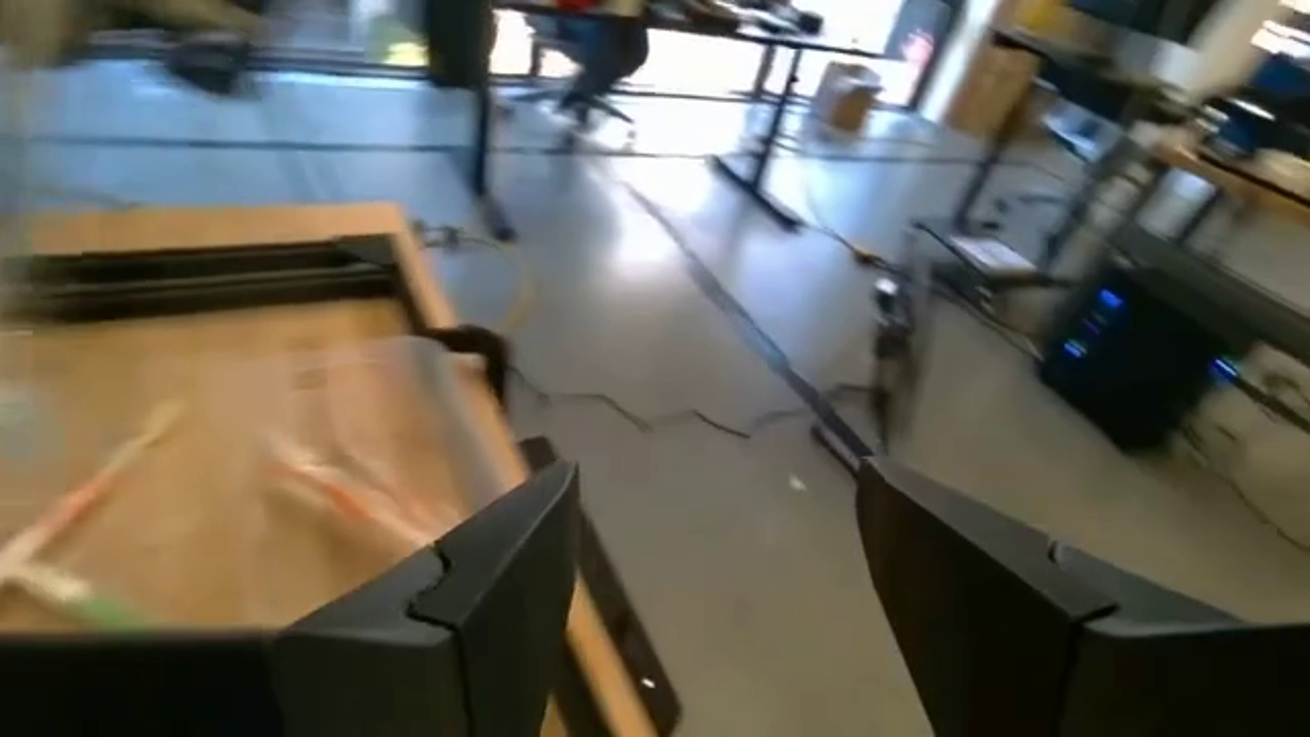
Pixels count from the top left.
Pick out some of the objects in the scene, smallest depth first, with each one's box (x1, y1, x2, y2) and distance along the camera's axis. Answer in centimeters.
1. green marker: [16, 563, 149, 628], 34.9 cm
2. orange white marker: [0, 401, 182, 583], 39.0 cm
3. orange white marker: [270, 436, 434, 547], 39.9 cm
4. clear plastic container: [0, 330, 63, 538], 41.6 cm
5. black computer tower: [1038, 262, 1244, 452], 232.9 cm
6. black desk: [915, 27, 1167, 291], 239.1 cm
7. office chair: [508, 16, 649, 135], 301.2 cm
8. cardboard box: [944, 47, 1038, 137], 507.3 cm

